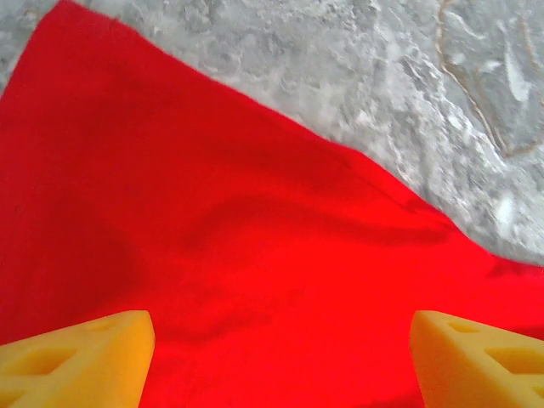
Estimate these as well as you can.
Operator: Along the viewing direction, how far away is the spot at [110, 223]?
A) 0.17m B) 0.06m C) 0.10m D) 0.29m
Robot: C
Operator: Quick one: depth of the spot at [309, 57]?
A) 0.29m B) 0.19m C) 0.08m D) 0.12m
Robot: D
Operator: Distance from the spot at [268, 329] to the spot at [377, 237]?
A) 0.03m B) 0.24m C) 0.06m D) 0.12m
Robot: C
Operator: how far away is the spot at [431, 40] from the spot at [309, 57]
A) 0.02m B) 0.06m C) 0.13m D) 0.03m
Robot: B
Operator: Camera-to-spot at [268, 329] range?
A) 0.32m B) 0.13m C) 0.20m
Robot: B
